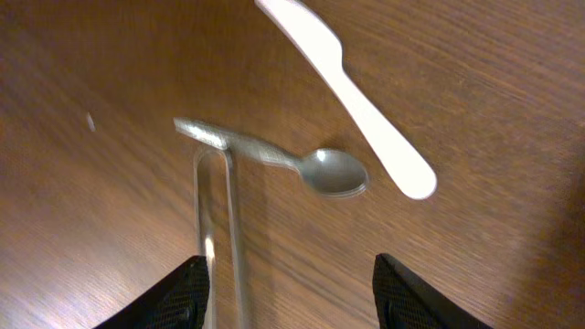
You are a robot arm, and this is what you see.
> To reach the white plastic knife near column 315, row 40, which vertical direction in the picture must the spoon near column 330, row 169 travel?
up
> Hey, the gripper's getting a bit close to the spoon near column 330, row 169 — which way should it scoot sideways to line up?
right
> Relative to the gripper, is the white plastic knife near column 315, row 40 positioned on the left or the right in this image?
right
